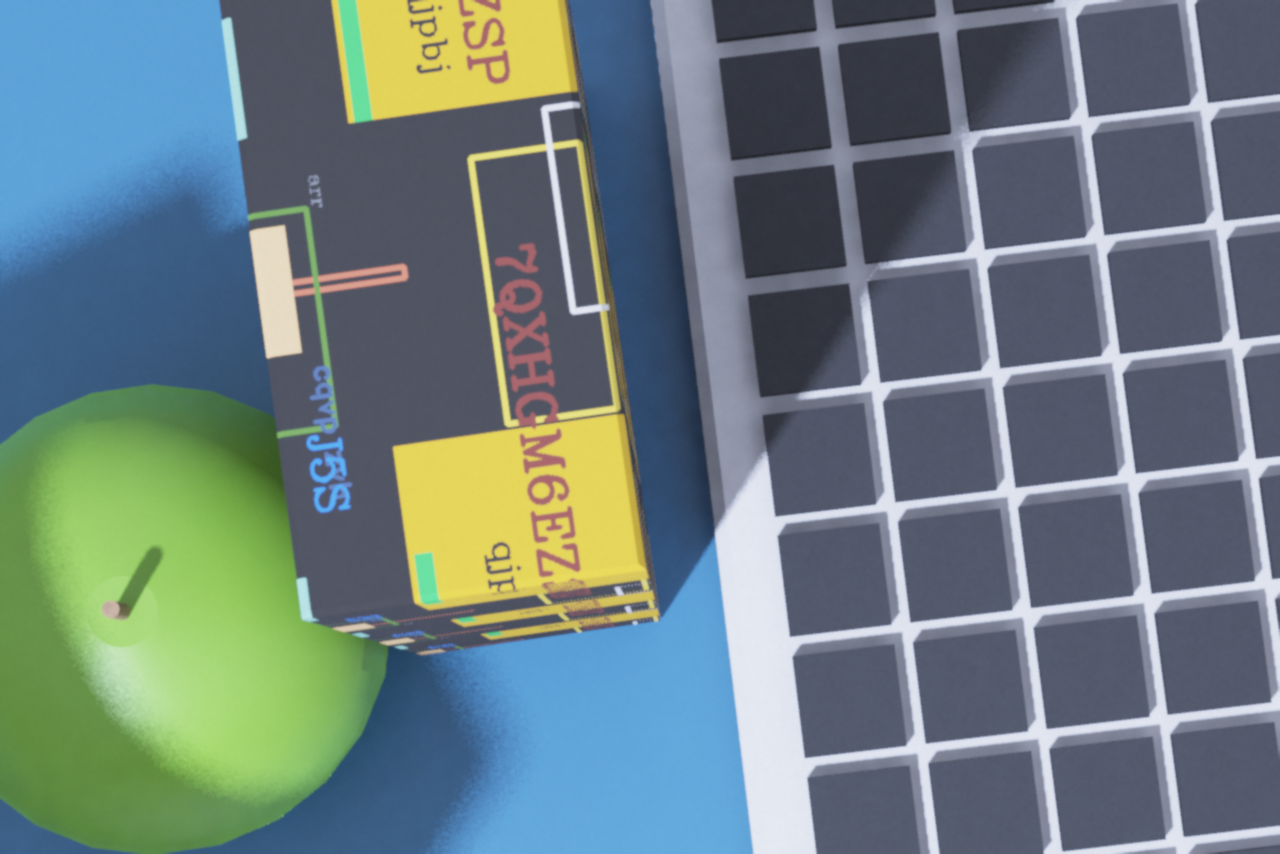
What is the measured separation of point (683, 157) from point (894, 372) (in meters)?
0.048

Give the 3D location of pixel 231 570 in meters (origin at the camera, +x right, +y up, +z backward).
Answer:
(-0.059, -0.021, -0.506)

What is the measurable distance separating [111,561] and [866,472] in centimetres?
12.1

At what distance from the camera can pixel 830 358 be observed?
553 millimetres

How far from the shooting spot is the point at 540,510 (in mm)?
392

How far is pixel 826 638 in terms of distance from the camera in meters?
0.552

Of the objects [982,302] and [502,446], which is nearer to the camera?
[502,446]

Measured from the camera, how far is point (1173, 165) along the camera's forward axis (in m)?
0.555

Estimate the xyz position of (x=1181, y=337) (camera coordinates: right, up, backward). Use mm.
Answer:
(85, 14, -552)

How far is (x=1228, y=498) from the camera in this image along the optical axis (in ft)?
1.804

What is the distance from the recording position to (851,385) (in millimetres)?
553

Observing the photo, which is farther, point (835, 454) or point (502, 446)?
point (835, 454)

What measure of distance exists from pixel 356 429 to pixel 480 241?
25 mm

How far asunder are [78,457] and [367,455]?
0.130m

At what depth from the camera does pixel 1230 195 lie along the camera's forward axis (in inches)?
21.81

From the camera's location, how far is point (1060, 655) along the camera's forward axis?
54.8 centimetres

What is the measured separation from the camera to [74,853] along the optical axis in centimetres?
56.5

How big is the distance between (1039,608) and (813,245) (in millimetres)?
67

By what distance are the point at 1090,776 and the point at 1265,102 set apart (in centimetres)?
11.0

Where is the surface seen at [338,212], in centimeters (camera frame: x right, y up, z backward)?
(-3.4, 2.4, -39.5)
